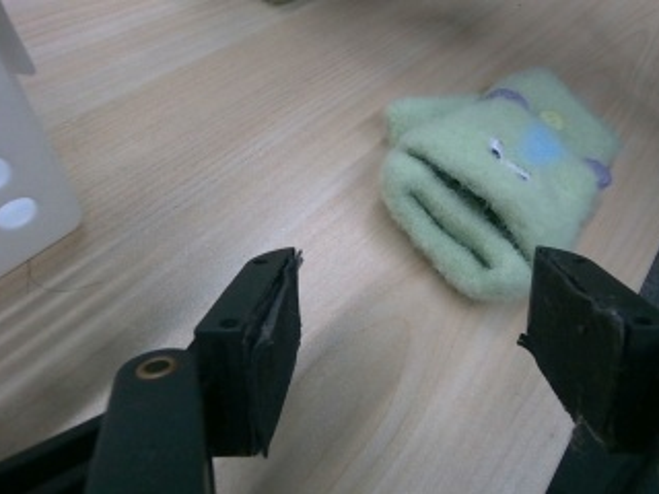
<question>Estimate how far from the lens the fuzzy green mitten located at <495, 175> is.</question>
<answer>14.3 cm</answer>
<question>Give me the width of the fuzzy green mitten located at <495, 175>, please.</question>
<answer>8.1 cm</answer>
